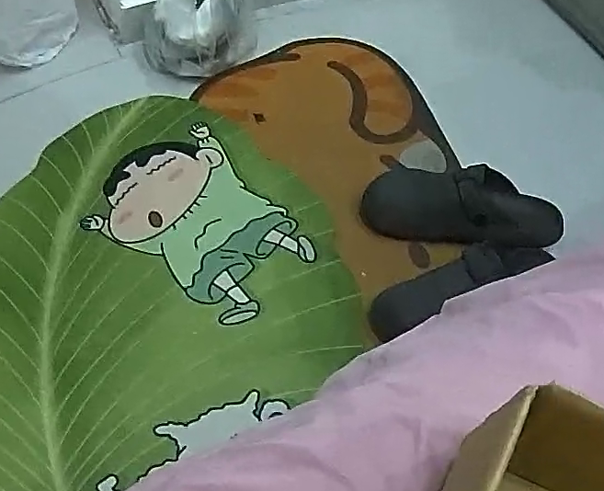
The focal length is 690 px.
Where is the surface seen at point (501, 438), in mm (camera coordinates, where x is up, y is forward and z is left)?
(-69, 231, -71)

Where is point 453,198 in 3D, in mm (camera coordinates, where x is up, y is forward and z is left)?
(69, 944, -210)

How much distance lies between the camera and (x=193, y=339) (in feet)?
2.777

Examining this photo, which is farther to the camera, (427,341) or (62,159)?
(62,159)

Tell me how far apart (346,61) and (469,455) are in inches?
39.88

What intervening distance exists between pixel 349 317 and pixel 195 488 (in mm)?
599

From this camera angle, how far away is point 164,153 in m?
1.020

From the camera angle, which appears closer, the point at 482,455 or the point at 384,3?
the point at 482,455

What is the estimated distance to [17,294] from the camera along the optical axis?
2.800ft

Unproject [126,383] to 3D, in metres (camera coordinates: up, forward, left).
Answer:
(-0.158, 0.803, 0.217)

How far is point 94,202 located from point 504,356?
2.422ft

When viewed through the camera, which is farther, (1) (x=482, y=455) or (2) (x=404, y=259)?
(2) (x=404, y=259)

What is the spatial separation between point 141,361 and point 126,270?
0.442 feet

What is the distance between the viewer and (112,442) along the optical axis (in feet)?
2.493

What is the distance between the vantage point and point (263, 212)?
0.971 meters

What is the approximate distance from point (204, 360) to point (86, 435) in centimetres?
17.2

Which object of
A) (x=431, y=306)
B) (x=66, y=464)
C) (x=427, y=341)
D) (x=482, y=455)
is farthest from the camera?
(x=431, y=306)

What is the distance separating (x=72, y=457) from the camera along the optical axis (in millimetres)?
743

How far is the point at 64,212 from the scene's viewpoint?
3.079ft

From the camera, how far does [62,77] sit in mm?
1106

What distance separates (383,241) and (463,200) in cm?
12.6

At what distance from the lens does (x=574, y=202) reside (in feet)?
3.528

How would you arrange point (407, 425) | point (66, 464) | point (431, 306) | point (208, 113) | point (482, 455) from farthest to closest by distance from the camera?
point (208, 113) > point (431, 306) > point (66, 464) > point (407, 425) > point (482, 455)
